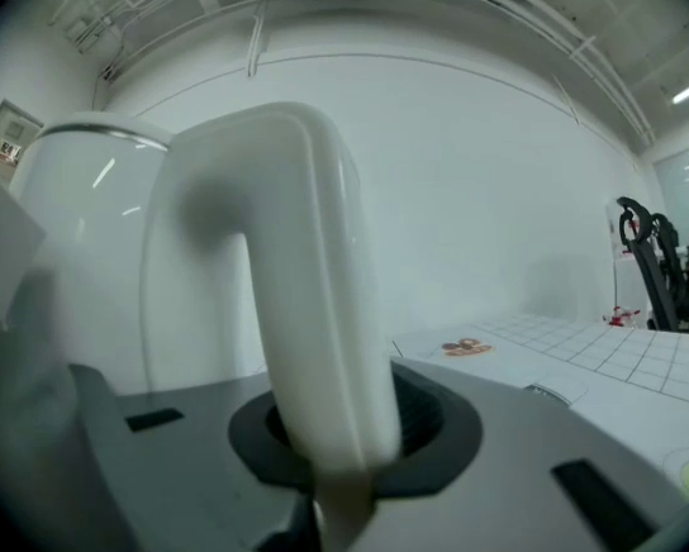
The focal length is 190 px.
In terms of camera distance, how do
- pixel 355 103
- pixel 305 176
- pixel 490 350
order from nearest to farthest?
pixel 305 176
pixel 490 350
pixel 355 103

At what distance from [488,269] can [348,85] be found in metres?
0.982

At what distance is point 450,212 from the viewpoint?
0.616 meters

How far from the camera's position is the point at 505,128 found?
61.8 centimetres

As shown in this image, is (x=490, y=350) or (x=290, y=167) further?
(x=490, y=350)

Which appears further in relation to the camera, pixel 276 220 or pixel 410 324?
pixel 410 324

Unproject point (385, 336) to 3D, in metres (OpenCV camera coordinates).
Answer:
(0.134, 0.201, 0.613)

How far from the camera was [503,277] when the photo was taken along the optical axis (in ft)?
2.027

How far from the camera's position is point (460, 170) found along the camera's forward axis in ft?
2.022

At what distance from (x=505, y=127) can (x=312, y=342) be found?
4.183 feet

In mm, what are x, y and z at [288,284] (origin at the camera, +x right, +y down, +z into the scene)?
(-19, 3, 65)

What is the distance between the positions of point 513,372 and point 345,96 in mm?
1070

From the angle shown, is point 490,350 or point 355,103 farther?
point 355,103

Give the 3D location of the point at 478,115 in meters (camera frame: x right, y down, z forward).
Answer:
(0.643, -0.777, 0.617)

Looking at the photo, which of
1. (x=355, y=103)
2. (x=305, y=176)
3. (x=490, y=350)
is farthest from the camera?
(x=355, y=103)

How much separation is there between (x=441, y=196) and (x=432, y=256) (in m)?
0.231

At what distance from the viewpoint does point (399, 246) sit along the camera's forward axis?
2.015ft

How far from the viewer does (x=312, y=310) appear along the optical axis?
0.210 feet

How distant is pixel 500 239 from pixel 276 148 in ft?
2.828

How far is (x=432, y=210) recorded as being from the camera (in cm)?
61.5

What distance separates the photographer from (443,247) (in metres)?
0.616

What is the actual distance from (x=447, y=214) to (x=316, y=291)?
0.710m

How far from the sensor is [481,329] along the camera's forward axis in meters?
0.534
